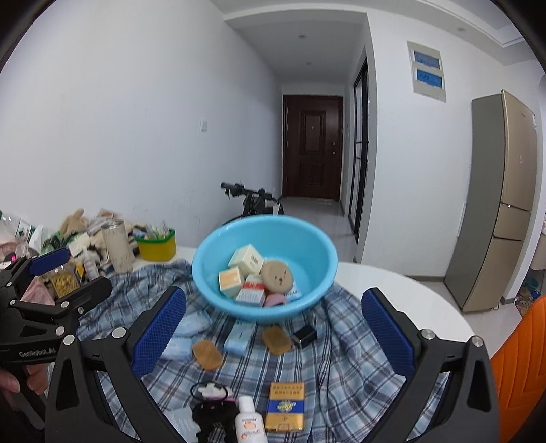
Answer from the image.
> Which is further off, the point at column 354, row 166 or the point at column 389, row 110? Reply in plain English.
The point at column 354, row 166 lies farther out.
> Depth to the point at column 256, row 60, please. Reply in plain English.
I'd say 2.07 m.
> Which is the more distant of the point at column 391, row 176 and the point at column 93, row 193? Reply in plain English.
My answer is the point at column 391, row 176.
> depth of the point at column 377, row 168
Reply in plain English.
Roughly 1.41 m.
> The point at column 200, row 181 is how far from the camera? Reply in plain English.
Looks like 1.45 m.
